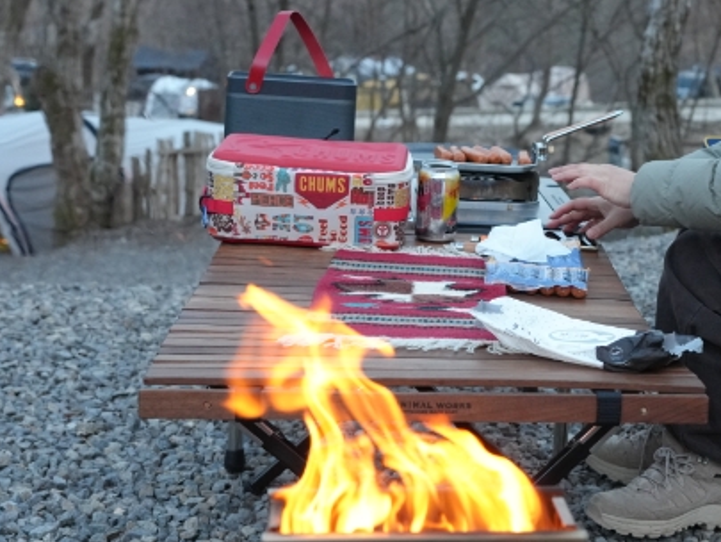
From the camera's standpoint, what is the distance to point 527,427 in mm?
3725

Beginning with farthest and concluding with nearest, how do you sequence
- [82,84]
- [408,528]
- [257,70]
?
1. [82,84]
2. [257,70]
3. [408,528]

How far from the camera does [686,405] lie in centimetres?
195

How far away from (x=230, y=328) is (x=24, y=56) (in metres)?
31.6

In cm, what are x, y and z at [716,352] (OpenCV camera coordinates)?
(76, 17, 262)

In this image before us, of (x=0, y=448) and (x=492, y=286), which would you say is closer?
(x=492, y=286)

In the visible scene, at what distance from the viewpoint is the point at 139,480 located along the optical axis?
10.9 ft

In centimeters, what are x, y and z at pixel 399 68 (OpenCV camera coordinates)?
(54, -275, 1700)

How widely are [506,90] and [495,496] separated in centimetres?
1814

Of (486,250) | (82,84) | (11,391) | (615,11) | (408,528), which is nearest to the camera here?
(408,528)

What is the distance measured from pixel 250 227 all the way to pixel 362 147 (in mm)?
370

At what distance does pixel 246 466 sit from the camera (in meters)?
3.35

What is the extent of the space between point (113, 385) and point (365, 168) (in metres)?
1.63

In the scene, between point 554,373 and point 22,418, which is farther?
point 22,418

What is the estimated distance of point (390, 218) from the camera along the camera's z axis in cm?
287

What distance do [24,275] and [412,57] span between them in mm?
7121

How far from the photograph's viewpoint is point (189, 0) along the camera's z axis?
22.2m

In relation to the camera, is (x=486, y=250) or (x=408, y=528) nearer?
(x=408, y=528)

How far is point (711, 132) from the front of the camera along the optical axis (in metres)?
16.3

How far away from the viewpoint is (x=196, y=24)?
22.8 m

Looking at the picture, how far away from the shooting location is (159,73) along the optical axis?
2788 cm

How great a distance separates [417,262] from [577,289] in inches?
15.8

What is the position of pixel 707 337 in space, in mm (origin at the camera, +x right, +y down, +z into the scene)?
(735, 143, 2600)
